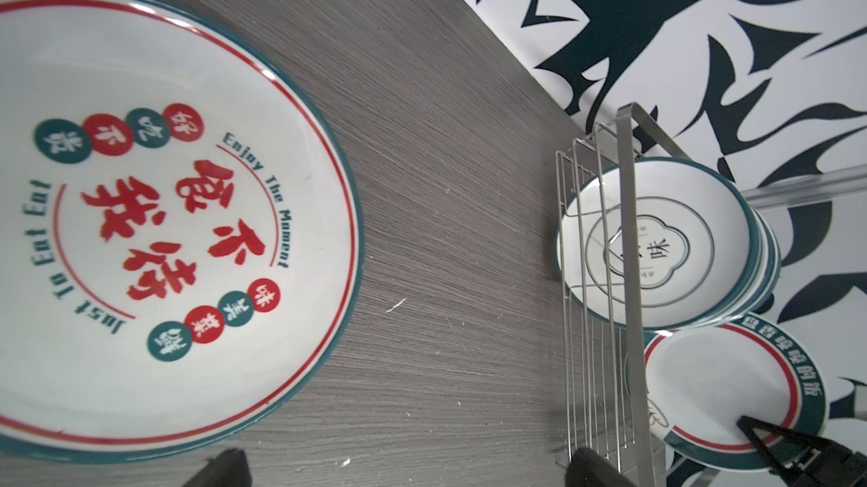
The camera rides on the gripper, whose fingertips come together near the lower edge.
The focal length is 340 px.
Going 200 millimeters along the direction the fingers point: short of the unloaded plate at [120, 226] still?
No

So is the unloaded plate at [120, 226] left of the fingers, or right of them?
Left

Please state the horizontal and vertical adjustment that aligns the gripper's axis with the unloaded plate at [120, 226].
Left 136 millimeters, up 36 millimeters

